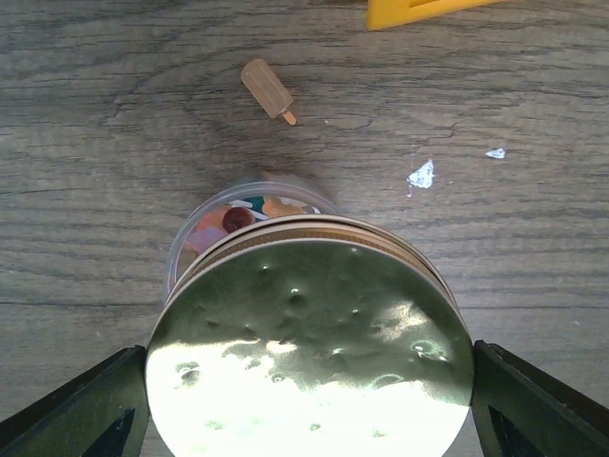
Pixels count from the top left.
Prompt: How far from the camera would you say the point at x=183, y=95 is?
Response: About 18.1 centimeters

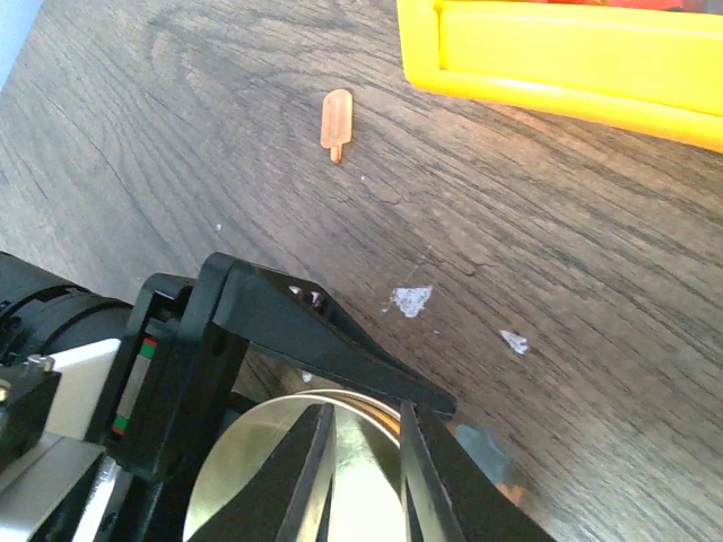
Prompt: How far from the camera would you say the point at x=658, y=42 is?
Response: About 10.4 centimeters

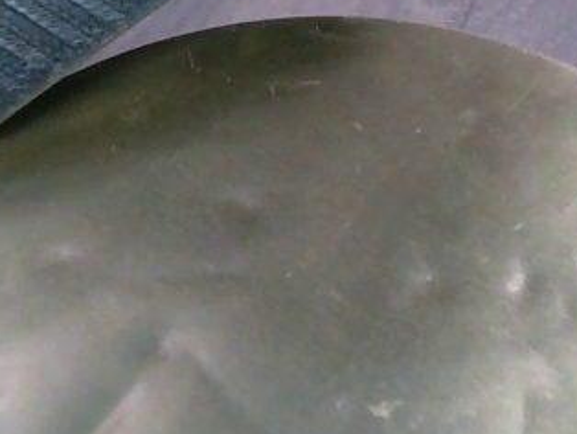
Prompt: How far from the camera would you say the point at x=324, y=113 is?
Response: About 7.2 centimeters

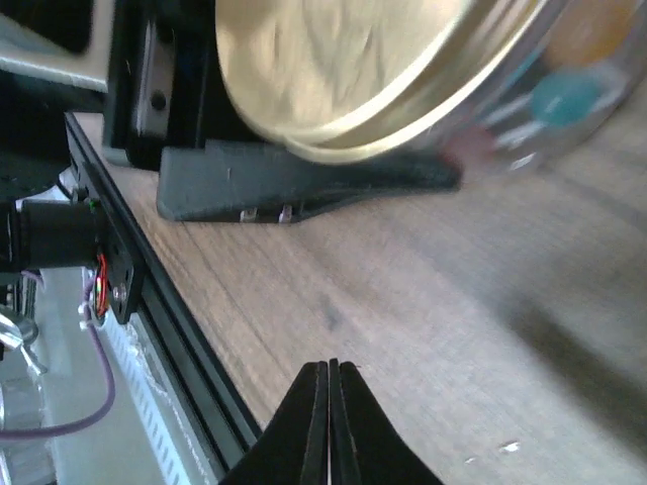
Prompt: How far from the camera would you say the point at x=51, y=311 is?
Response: About 60.4 centimeters

